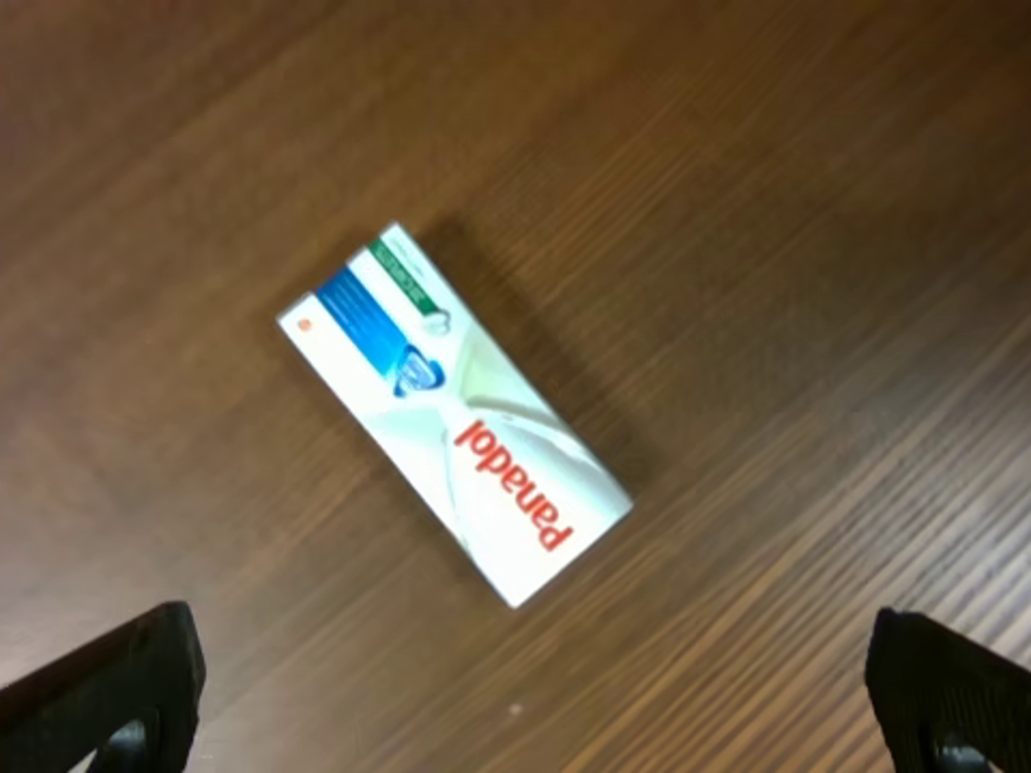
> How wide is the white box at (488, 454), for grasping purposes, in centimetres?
4.8 centimetres
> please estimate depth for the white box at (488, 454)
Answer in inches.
8.7 inches
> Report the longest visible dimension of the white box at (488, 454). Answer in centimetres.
11.9 centimetres
